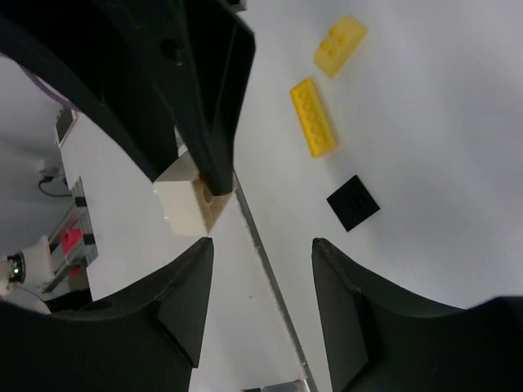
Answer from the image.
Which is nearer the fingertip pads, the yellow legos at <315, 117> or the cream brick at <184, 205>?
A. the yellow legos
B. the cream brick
B.
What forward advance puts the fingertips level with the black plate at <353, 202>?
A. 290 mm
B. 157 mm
B.
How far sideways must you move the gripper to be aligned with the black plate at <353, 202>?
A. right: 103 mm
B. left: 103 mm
A.
